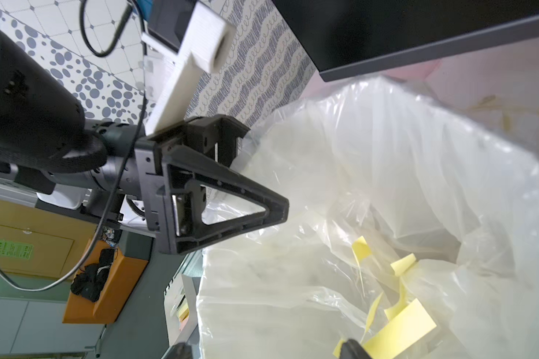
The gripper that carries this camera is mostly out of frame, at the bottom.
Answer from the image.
Is the yellow note seen at x=412, y=324 located on the left relative to the gripper in this image? (yes/no)
No

What forward distance along the gripper's pointing direction separates the fingertips from the yellow note seen at x=412, y=324 in mm?
~65 mm

